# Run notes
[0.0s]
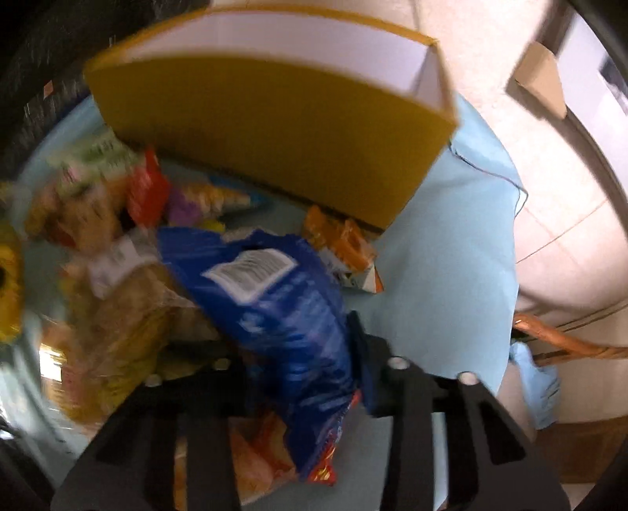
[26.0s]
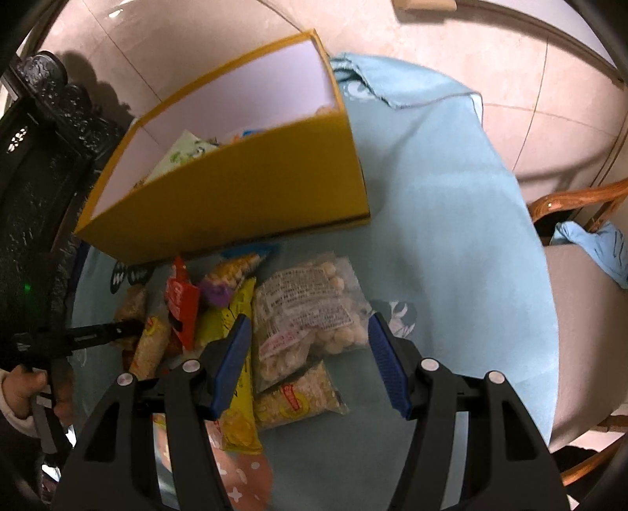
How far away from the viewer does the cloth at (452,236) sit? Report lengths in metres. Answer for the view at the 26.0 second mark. It's roughly 0.174 m from the lens.
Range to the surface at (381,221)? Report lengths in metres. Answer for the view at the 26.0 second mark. Approximately 0.202 m.
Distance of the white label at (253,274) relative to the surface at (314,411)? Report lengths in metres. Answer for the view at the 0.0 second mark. I'd say 0.058 m.
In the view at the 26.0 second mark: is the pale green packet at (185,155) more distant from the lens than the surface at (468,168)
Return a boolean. true
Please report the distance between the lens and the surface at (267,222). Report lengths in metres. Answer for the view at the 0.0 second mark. 0.180 m or so.
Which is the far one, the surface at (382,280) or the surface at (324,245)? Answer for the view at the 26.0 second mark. My answer is the surface at (324,245).
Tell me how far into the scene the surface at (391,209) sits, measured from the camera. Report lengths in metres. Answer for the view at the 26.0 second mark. It's roughly 0.203 m from the lens.
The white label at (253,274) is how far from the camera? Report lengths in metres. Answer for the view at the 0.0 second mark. Looks like 0.075 m.
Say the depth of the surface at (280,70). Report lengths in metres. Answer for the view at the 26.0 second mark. I'd estimate 0.249 m.
